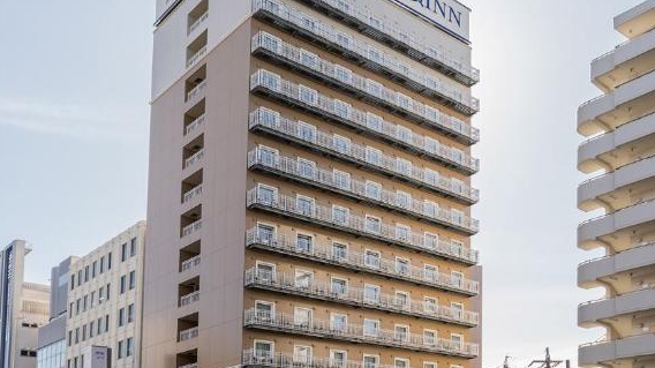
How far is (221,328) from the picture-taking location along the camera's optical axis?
249 ft

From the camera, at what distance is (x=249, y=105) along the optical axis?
78142 mm

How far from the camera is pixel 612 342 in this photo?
74072 millimetres

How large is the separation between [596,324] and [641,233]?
7316 millimetres

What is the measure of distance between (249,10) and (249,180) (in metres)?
13.2

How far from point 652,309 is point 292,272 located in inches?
1003

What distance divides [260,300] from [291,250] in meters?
4.72

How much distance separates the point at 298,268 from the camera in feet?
260

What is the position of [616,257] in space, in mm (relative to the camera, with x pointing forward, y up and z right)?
(75656, -5236, 20438)

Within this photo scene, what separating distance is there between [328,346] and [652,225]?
2512cm

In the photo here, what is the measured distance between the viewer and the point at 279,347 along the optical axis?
250 feet

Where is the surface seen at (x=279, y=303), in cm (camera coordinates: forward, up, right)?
(7721, -886, -356)

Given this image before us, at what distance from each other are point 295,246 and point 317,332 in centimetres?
669

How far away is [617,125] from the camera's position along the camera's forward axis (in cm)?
8104

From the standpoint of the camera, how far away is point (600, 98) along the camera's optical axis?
79994 mm

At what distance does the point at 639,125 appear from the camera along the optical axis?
250 ft

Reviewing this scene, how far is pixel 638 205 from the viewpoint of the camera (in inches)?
2942

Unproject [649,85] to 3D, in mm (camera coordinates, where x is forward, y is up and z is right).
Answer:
(75690, 6956, 22790)
